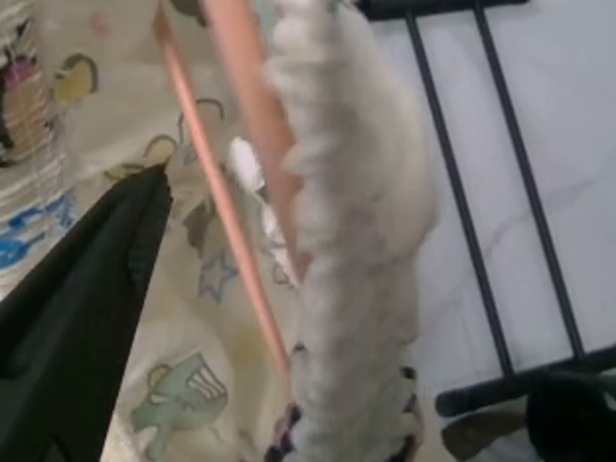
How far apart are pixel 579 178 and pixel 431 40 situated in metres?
0.37

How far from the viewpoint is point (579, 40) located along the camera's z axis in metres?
1.19

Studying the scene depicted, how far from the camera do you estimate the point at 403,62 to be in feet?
3.73

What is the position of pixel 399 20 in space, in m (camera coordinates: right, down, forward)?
(0.167, -0.383, 1.144)

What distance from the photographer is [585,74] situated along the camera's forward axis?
1.18 meters

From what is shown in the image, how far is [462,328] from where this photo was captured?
1082 millimetres

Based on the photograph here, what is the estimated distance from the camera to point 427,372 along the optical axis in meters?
1.07

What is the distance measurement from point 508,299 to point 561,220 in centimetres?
18.0

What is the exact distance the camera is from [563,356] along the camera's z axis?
109.7 centimetres

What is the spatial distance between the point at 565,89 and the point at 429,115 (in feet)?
0.93

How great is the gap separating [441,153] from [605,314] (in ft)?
1.35

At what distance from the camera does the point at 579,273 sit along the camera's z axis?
1124 mm

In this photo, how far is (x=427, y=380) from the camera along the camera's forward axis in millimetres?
1068

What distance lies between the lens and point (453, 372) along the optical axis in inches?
42.11

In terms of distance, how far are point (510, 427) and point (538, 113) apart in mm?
574

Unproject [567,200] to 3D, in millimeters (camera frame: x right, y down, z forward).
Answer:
(474, -56, 1141)

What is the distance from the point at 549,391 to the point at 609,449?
0.299 feet

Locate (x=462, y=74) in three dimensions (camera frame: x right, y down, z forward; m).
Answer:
(0.284, -0.288, 1.149)
